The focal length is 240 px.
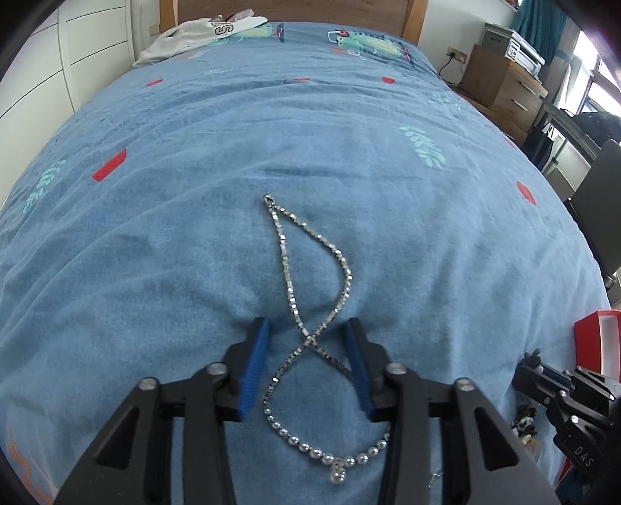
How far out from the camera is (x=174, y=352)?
0.320 ft

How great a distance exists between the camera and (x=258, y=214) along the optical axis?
144mm

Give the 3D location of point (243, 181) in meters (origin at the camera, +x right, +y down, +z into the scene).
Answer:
(-0.046, -0.056, 0.158)

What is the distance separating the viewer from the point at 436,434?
8.4 cm

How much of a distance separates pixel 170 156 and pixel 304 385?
0.668 feet

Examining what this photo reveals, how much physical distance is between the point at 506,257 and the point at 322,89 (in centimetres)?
32.8

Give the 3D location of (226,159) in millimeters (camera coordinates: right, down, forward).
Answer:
(-65, -82, 171)

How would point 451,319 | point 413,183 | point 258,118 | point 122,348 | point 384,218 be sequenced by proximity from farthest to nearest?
1. point 258,118
2. point 413,183
3. point 384,218
4. point 451,319
5. point 122,348

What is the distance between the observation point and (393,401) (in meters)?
0.064

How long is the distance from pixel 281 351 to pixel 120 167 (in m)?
0.218

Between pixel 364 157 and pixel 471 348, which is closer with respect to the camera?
pixel 471 348

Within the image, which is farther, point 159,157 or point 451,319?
point 159,157

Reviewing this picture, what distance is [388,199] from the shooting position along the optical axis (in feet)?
0.541

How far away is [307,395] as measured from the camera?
0.096 metres

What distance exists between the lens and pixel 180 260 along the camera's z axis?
12.2 cm

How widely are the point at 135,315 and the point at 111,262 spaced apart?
44mm

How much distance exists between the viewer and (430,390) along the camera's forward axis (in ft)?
0.223
